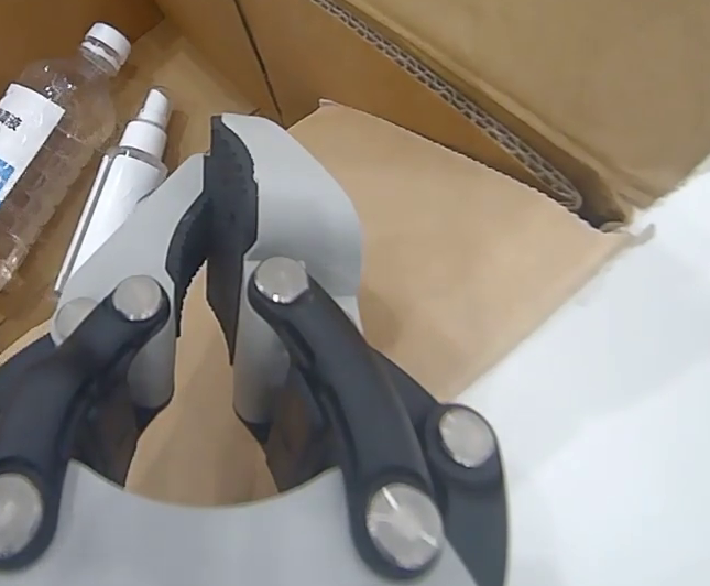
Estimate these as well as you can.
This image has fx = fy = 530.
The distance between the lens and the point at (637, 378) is 27 cm.
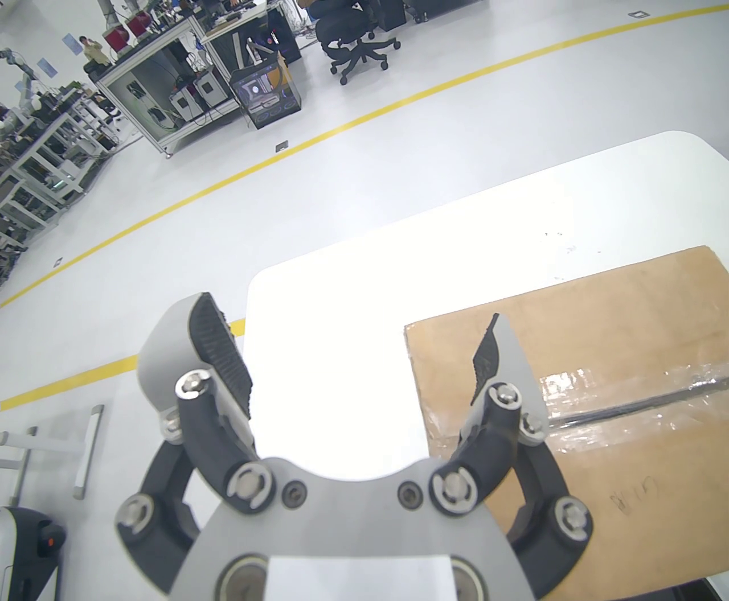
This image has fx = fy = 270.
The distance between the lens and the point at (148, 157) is 316 cm.
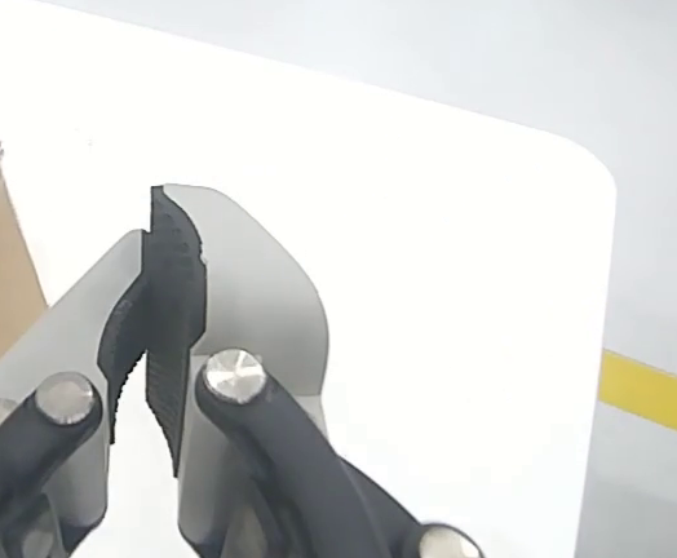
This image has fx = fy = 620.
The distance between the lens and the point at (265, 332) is 10 cm.
